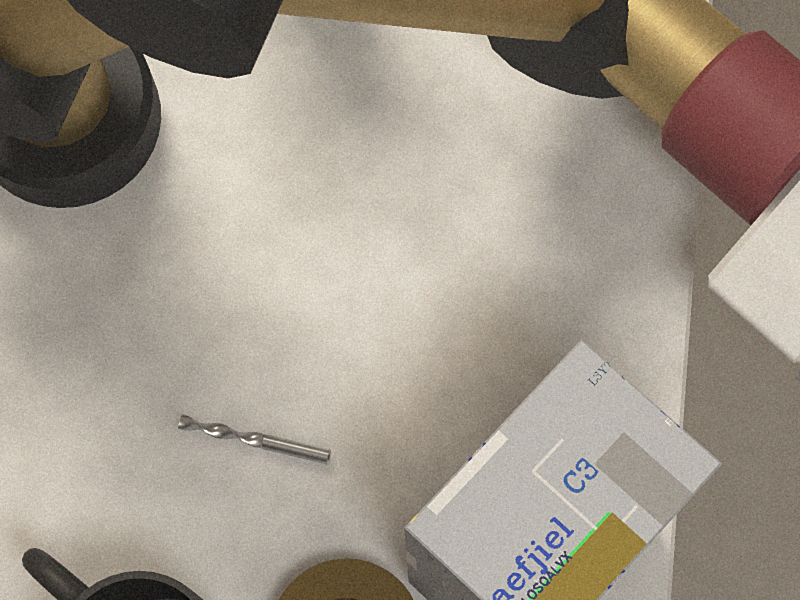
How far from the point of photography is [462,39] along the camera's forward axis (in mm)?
851

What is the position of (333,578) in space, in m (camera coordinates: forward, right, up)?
(0.765, -0.029, -0.121)

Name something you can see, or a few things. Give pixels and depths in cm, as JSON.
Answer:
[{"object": "box", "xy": [558, 493], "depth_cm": 61.7}]

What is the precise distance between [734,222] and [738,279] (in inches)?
36.51

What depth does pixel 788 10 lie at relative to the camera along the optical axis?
5.537 feet

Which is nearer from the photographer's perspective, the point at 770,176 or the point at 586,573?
the point at 586,573

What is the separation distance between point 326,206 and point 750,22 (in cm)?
95.7

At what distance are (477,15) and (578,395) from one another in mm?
152

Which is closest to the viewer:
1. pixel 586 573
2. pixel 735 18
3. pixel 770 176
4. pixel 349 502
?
pixel 586 573

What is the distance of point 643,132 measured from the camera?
837mm

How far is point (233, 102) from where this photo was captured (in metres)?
0.844

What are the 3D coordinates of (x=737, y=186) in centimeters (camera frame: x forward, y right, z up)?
(72.1, 13.8, 4.6)

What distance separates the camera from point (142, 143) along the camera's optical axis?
81.3 centimetres

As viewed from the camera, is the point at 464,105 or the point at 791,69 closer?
the point at 791,69

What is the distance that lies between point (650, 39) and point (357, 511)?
244 mm

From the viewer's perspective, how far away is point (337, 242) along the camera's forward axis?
825 mm

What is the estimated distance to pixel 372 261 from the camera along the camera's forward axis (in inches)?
32.36

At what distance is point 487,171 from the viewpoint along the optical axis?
2.733 ft
